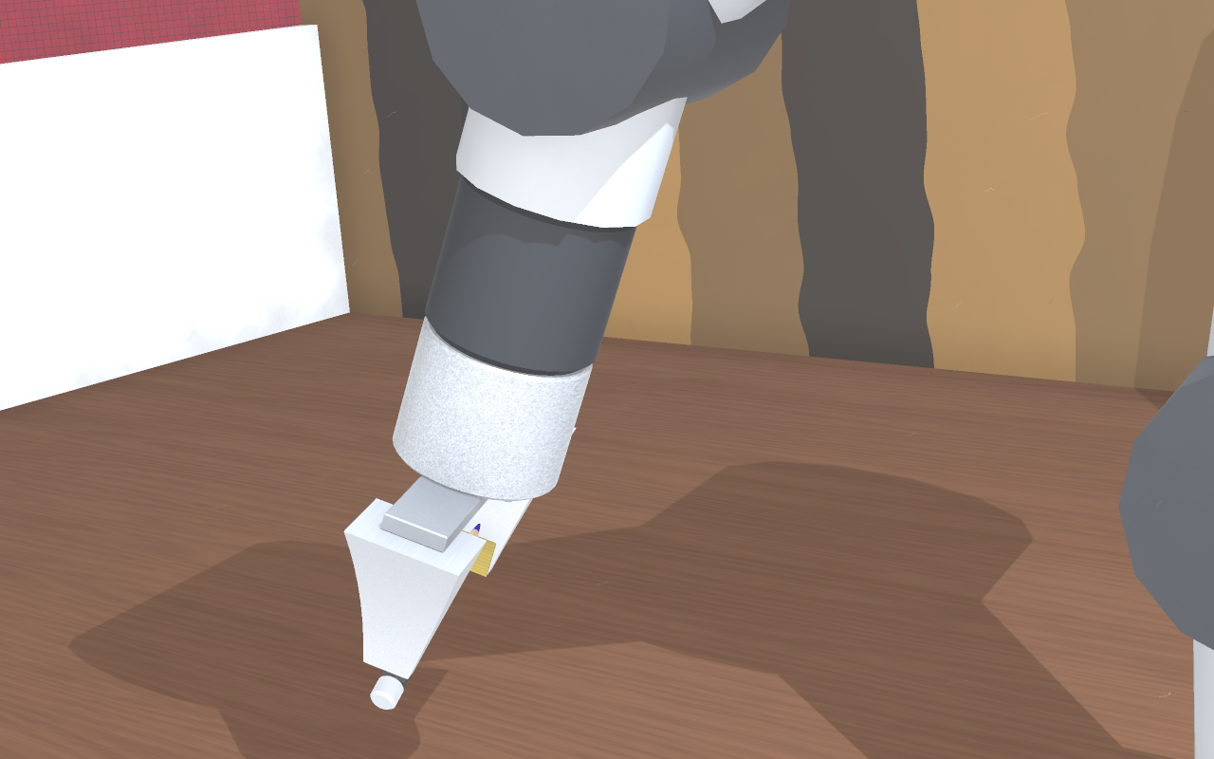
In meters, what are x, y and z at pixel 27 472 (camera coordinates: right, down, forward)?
(-0.383, 0.062, 1.297)

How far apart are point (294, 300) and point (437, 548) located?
3.626 feet

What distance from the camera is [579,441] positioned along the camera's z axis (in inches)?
49.68

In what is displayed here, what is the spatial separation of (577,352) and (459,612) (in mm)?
355

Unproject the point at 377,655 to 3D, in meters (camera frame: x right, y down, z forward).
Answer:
(-0.077, 0.092, 0.657)

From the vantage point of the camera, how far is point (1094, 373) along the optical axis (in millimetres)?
1297

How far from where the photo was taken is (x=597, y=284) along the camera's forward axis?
632 mm

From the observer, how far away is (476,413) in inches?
25.24

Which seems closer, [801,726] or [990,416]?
[801,726]

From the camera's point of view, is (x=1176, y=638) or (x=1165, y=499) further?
(x=1176, y=638)

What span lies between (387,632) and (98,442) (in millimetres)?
766

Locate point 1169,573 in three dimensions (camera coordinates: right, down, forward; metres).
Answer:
(0.151, 0.052, 0.525)

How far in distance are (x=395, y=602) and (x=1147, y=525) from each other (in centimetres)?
24.5

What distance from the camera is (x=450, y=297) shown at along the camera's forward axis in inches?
25.06

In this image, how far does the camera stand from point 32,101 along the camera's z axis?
148.2 cm

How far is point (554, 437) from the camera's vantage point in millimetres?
655

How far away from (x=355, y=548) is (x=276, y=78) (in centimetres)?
110.1

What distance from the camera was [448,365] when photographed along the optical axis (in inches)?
25.23

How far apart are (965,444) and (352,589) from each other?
0.39m

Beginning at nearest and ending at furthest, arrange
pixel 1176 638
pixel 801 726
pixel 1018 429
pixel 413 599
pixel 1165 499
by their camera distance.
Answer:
pixel 1165 499 → pixel 413 599 → pixel 801 726 → pixel 1176 638 → pixel 1018 429

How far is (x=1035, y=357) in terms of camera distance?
132.2cm

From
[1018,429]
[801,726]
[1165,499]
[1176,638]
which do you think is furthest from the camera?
[1018,429]
